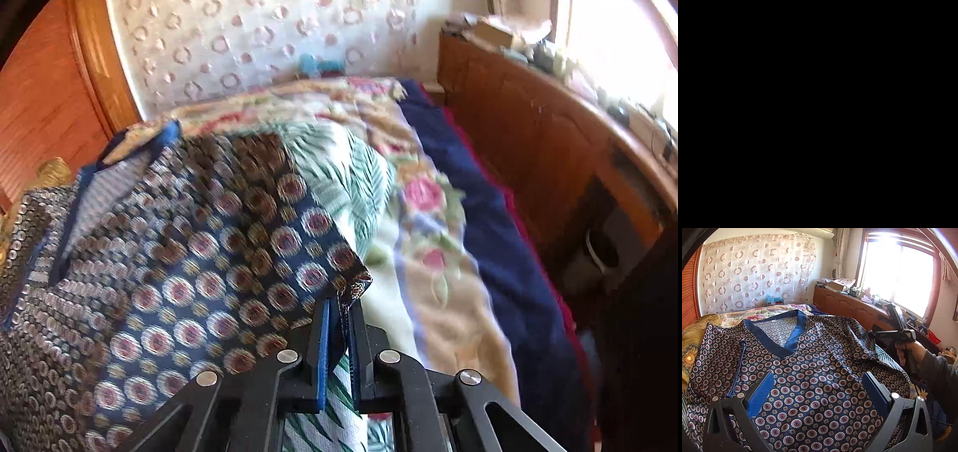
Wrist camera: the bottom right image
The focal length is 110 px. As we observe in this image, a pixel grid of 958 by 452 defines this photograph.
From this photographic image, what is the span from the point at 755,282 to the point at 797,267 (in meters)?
0.822

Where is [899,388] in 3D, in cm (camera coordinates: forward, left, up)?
(20.5, -22.4, -12.3)

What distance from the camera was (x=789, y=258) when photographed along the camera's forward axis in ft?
4.660

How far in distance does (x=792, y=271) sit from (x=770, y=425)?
6.985 ft

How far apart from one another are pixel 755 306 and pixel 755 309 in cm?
72.0

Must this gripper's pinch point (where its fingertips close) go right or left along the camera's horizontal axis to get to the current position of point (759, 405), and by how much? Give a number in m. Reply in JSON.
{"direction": "left", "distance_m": 0.048}

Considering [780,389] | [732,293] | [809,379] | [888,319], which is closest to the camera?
[780,389]

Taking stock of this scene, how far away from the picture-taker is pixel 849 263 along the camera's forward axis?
5.135 ft

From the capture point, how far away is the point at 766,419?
0.126 m

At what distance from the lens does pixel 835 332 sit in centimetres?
37.5

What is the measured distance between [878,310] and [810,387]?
4.360 feet

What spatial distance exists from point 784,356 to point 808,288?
2.094 metres

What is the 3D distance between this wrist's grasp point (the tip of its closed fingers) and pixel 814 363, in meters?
0.120

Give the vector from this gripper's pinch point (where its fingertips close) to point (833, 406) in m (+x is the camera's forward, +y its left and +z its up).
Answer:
(0.042, -0.030, -0.081)

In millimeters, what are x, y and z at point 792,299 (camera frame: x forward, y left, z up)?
(1935, 495, 883)

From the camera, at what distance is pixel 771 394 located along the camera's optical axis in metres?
0.167

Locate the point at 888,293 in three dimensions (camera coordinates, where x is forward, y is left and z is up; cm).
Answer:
(129.5, -115.1, 80.6)

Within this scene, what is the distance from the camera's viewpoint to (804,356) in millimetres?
265

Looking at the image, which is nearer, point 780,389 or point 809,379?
point 780,389

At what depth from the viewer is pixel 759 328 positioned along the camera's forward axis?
0.326 meters

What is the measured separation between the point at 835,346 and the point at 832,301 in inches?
64.53

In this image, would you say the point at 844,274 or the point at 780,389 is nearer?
the point at 780,389

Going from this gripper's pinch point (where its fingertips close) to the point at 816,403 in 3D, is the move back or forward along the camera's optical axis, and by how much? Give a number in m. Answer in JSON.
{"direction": "forward", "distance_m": 0.040}

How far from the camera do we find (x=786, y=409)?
0.151m

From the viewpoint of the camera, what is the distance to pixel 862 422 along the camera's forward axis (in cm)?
14.3

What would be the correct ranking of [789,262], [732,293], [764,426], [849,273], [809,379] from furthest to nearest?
[849,273] → [789,262] → [732,293] → [809,379] → [764,426]
